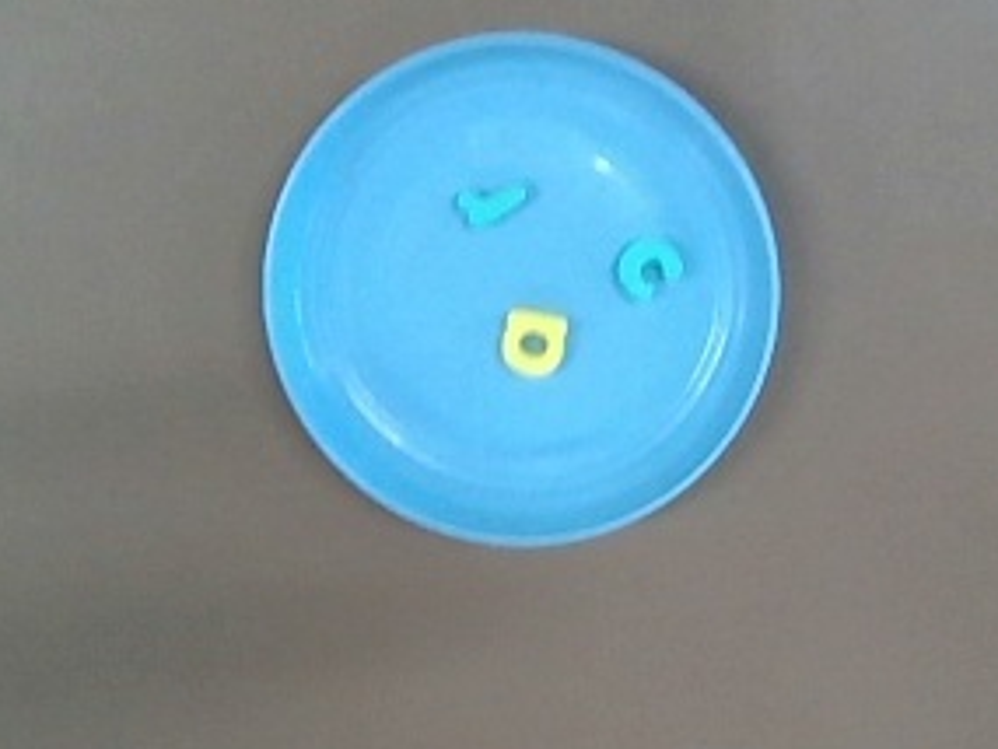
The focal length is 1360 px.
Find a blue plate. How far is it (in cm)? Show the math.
Position in the image: (386, 369)
Endpoints: (338, 105), (705, 472)
Apparent span = √((705 - 338)² + (472 - 105)²) = 519 px
Physical span ≈ 19.9 cm
Depth = focal length · physical span / apparent span = 1360 · 19.9 / 519 = 52.1 cm
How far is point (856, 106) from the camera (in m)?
0.532
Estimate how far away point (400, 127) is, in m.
0.520
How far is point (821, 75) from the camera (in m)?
0.529
